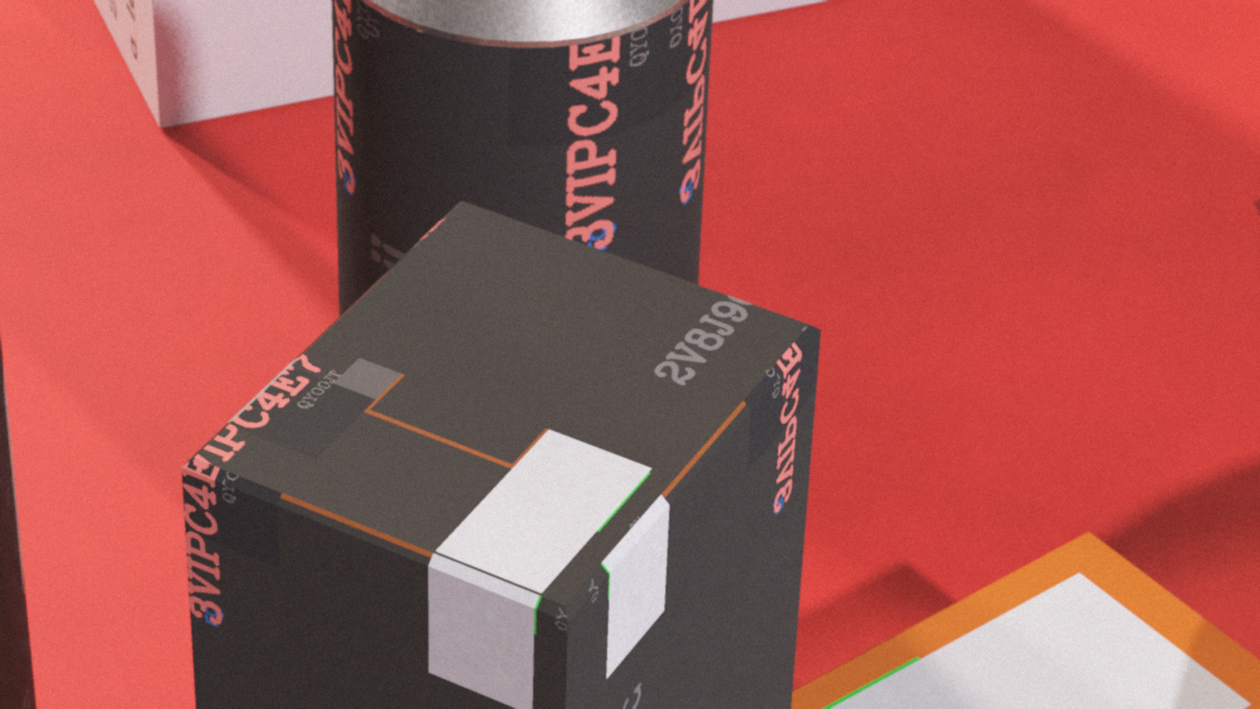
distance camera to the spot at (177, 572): 58.7cm
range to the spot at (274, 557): 30.6cm
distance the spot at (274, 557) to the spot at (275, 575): 0.2cm
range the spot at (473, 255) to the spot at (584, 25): 15.3cm
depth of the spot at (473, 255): 32.9cm
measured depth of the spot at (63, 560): 58.9cm
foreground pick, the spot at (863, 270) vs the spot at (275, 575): The spot at (275, 575)
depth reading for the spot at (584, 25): 47.8cm
